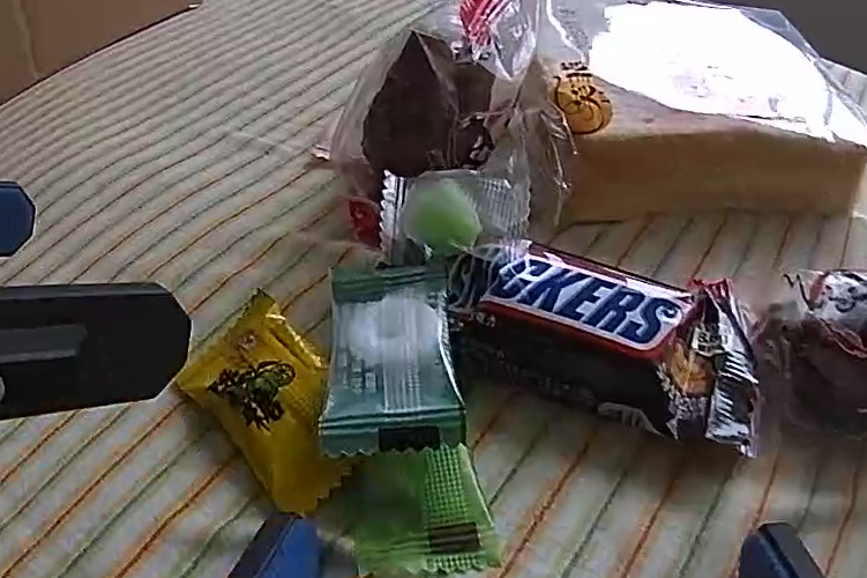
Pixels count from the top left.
How wide must the gripper open to fit around the green packet seen at x=393, y=392?
2.3 centimetres.
